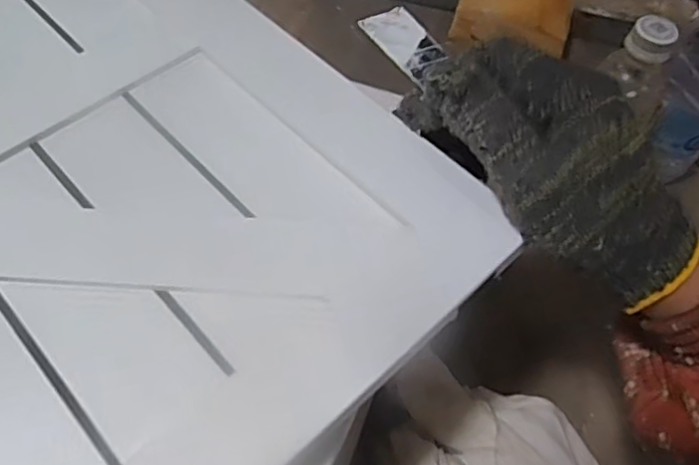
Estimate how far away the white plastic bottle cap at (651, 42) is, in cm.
44.9
